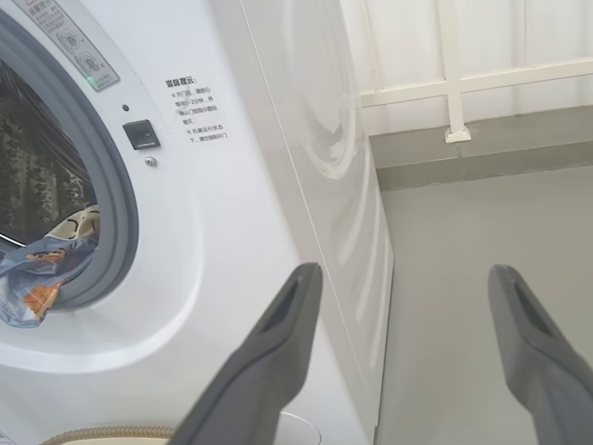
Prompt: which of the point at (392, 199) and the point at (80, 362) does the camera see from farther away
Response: Probably the point at (392, 199).

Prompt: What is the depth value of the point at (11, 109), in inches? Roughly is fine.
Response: 31in from the camera.

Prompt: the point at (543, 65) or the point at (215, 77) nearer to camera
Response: Closer: the point at (215, 77)

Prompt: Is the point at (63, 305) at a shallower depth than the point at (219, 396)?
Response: No

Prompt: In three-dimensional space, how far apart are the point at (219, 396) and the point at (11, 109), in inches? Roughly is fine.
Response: Roughly 34in.

